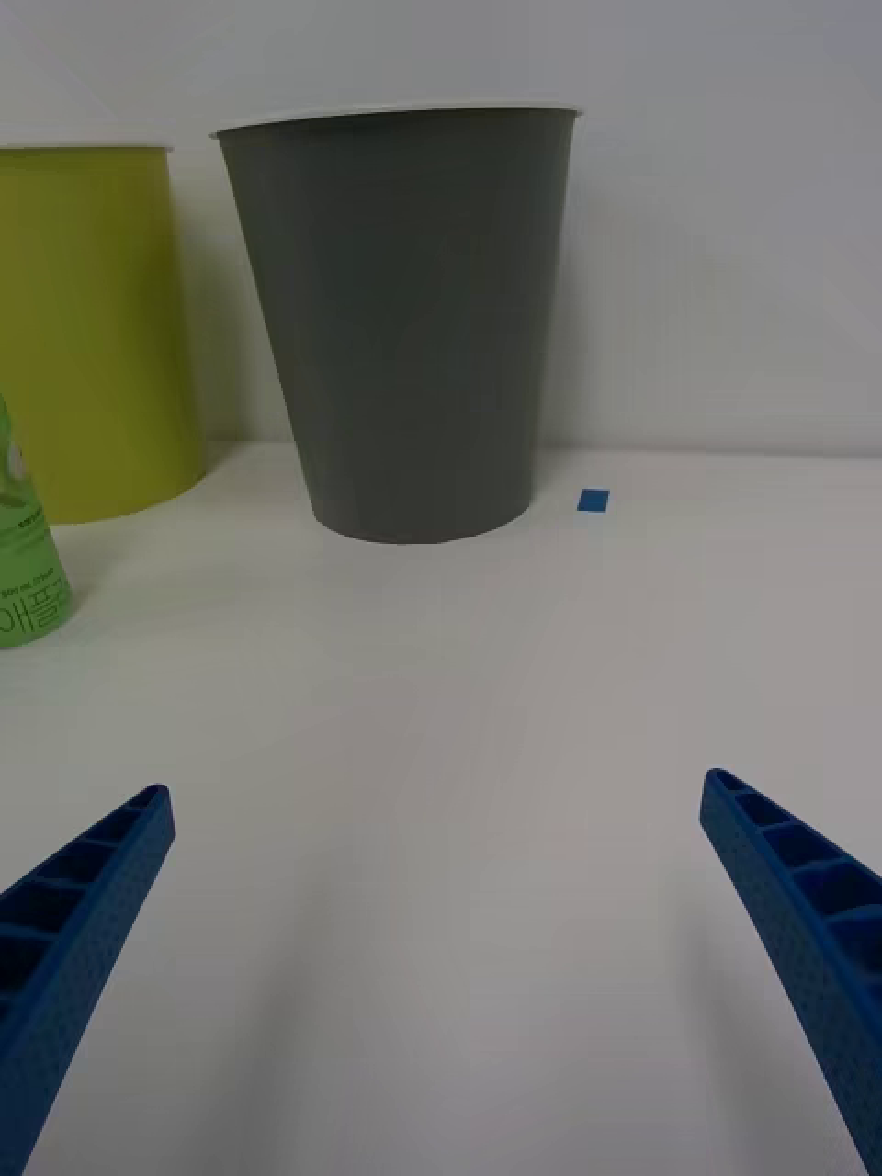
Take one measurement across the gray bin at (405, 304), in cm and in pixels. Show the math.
Real span ~ 22.6 cm
Opposite edges: (397, 111), (418, 541)
Span in the image = sqrt((418 - 397)**2 + (541 - 111)**2) = 431 px
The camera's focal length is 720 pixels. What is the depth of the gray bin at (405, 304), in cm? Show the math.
Distance = focal length * real span / span in the image = 720 * 22.6 / 431 = 37.8 cm
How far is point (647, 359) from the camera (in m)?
0.547
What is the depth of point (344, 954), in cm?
21.7
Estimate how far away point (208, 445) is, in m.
0.649
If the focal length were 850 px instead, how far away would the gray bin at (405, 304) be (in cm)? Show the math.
Distance = focal length * real span / span in the image = 850 * 22.6 / 431 = 44.6 cm
